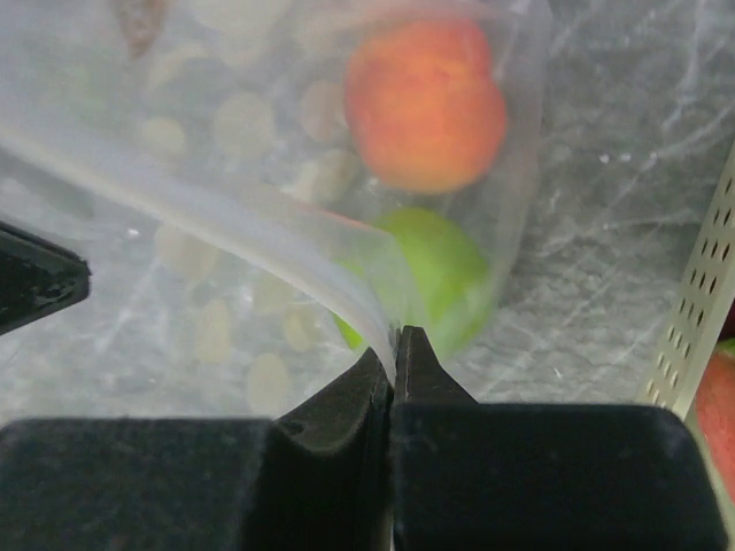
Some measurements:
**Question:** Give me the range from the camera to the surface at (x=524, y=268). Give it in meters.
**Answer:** Looks like 0.271 m.

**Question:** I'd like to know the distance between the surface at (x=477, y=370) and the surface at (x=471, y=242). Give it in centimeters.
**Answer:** Roughly 7.6 cm in a straight line.

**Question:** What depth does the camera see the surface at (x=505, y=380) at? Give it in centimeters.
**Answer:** I'd say 28.3 cm.

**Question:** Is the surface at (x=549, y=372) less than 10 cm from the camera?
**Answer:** Nope.

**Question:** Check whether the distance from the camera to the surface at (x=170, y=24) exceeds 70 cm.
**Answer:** Nope.

